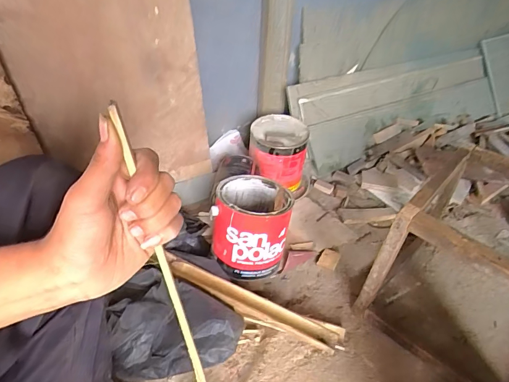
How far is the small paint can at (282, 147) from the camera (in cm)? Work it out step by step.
Edges: (290, 115), (290, 191)
True size ≈ 20.4 cm
Apparent size = 191 - 115 = 76 px
Focal length ≈ 370 px
Depth = focal length · true size / apparent size = 370 · 20.4 / 76 = 99.3 cm
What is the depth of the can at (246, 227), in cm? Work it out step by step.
Edges: (252, 175), (252, 279)
True size ≈ 21.2 cm
Apparent size = 279 - 175 = 104 px
Depth = focal length · true size / apparent size = 370 · 21.2 / 104 = 75.4 cm
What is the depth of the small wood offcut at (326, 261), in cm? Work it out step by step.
Edges: (318, 255), (338, 263)
True size ≈ 4.6 cm
Apparent size = √((338 - 318)² + (263 - 255)²) = 22 px
Depth = focal length · true size / apparent size = 370 · 4.6 / 22 = 77.4 cm
